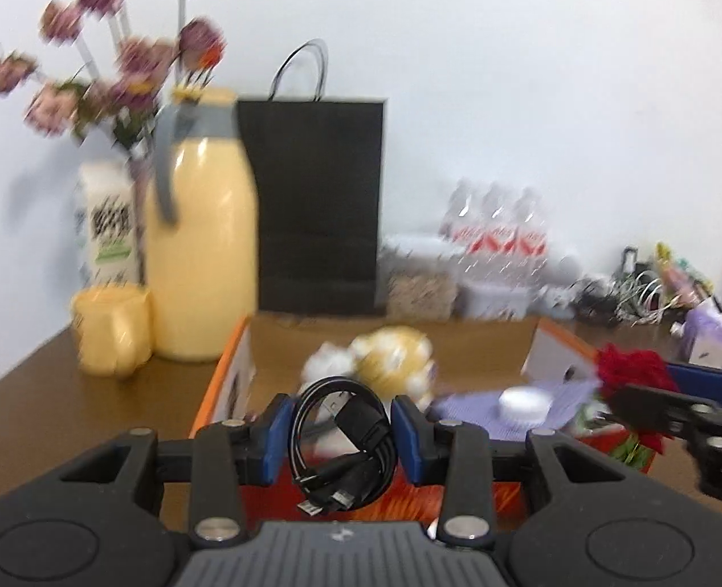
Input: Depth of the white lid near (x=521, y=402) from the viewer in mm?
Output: 296 mm
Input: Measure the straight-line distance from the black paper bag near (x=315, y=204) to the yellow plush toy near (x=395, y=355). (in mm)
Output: 341 mm
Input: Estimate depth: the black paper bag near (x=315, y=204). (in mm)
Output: 585 mm
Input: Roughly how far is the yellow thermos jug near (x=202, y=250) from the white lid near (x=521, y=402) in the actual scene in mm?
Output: 351 mm
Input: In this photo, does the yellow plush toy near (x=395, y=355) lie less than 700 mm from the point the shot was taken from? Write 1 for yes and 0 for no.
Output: 1
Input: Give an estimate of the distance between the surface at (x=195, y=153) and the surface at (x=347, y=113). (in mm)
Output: 229 mm
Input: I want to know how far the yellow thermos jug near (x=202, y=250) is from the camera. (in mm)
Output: 440 mm
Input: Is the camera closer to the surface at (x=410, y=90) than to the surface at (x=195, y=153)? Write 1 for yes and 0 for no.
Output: 0
